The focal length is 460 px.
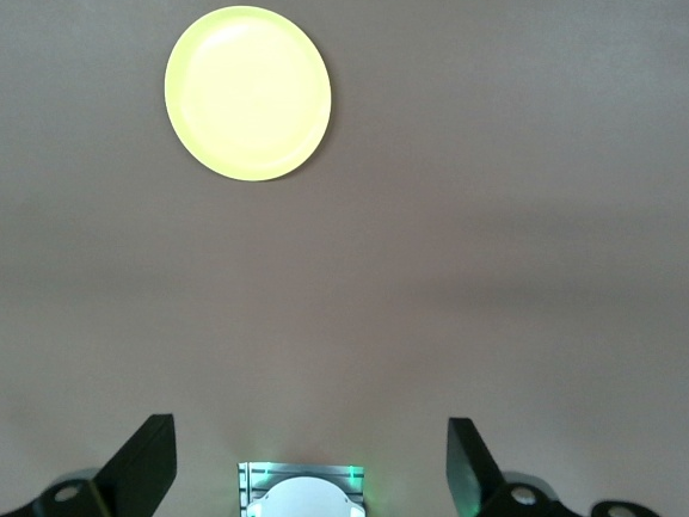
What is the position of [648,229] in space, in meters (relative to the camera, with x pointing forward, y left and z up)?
(0.587, -0.391, 0.037)

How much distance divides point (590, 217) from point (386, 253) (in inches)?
10.33

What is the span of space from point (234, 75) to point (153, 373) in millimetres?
423

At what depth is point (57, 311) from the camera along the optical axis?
62.6 centimetres

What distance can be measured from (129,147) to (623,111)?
1.927 feet

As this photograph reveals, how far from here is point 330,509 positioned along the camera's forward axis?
0.675 m

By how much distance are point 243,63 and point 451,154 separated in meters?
0.263

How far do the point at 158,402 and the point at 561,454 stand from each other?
2.032ft

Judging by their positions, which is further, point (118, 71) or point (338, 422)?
point (338, 422)

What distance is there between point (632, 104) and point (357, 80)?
32.3 centimetres

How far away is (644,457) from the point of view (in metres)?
0.711

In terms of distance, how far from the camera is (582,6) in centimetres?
50.0

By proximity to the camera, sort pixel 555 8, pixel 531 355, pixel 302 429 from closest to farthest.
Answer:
1. pixel 555 8
2. pixel 531 355
3. pixel 302 429

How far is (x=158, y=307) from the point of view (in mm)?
624

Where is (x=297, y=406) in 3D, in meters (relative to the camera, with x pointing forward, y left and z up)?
(0.679, 0.069, -0.218)

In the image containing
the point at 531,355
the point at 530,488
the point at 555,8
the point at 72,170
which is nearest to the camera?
the point at 530,488

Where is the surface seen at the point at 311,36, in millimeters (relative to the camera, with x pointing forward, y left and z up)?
(511, 37, 246)

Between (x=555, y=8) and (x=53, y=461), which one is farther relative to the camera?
(x=53, y=461)

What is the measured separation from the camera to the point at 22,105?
1.756 ft

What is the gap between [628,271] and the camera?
606mm

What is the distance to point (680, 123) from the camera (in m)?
0.542

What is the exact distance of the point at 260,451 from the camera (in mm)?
707

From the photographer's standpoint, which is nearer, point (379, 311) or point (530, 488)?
point (530, 488)
